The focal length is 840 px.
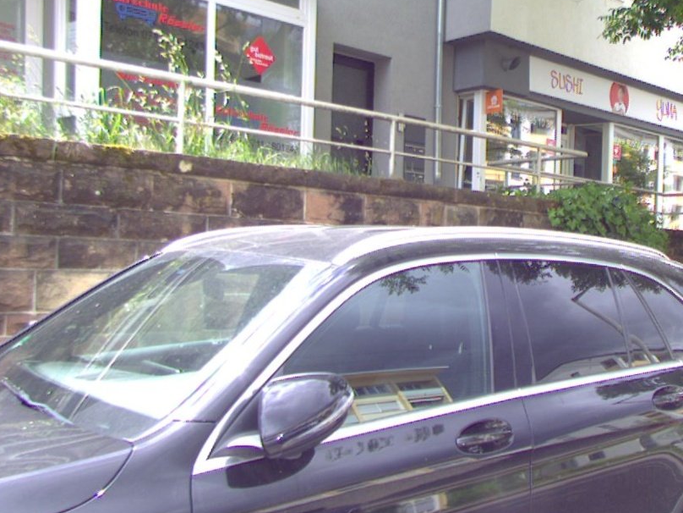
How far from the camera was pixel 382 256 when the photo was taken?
226cm

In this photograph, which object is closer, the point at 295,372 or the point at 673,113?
the point at 295,372

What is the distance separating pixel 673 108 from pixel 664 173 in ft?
4.74

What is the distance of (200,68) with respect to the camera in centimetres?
496

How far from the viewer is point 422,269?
2.64 m

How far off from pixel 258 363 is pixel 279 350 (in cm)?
11

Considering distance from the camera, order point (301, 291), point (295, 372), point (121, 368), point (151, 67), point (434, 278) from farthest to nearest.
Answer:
1. point (151, 67)
2. point (295, 372)
3. point (121, 368)
4. point (434, 278)
5. point (301, 291)

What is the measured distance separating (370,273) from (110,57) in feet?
9.14

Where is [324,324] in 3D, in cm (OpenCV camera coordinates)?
(-4, 17, 218)

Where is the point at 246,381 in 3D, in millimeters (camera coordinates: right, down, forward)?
(-408, 523, 3666)

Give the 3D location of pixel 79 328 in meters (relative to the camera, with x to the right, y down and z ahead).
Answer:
(-0.96, 0.26, 3.18)

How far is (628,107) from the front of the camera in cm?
1386

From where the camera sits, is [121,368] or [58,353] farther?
[121,368]

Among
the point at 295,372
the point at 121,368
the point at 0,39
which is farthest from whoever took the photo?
the point at 0,39

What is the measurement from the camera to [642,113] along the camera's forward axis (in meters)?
14.3

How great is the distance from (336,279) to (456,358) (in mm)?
1769

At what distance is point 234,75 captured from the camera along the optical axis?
18.0ft

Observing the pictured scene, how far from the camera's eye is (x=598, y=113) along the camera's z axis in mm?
13490

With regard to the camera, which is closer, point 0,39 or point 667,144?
point 0,39

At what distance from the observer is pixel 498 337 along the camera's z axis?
2.52 meters

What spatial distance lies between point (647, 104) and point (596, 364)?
12102mm

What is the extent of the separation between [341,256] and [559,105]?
11.3 metres

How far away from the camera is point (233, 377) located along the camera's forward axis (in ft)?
11.8
